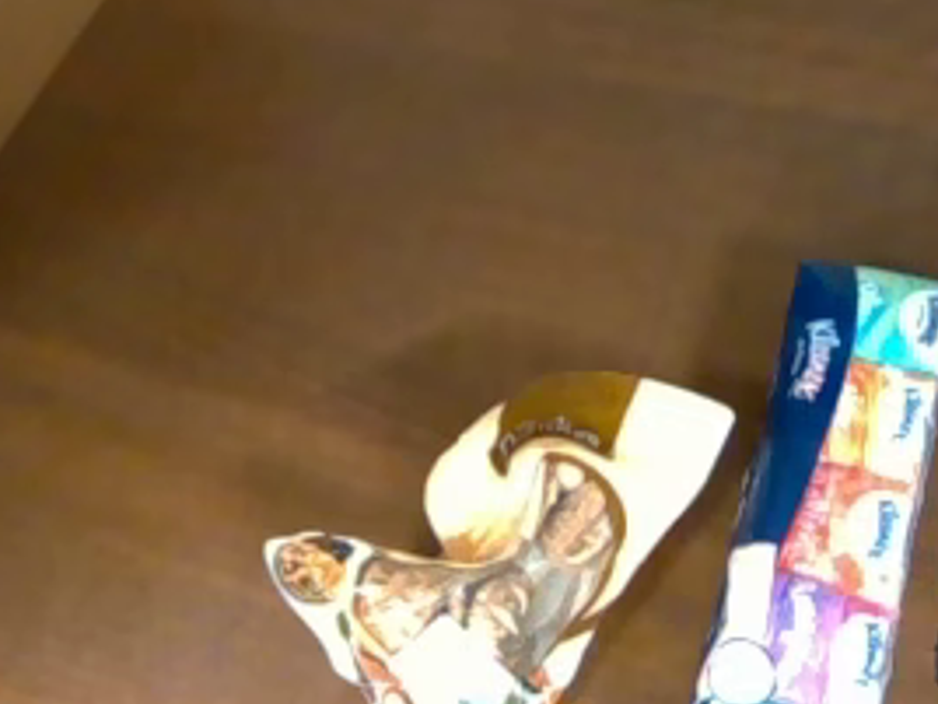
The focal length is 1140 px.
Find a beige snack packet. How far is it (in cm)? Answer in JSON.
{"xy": [565, 481], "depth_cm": 52.1}
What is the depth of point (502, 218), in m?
0.67
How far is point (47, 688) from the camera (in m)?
0.55
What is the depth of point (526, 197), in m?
0.68
